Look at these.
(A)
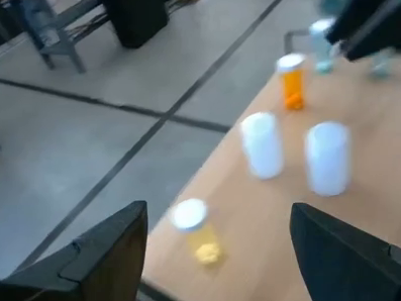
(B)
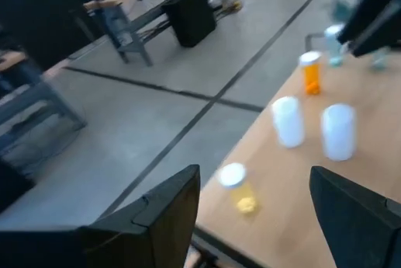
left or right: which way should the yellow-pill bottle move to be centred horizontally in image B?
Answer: Left
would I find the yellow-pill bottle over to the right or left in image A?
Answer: Right
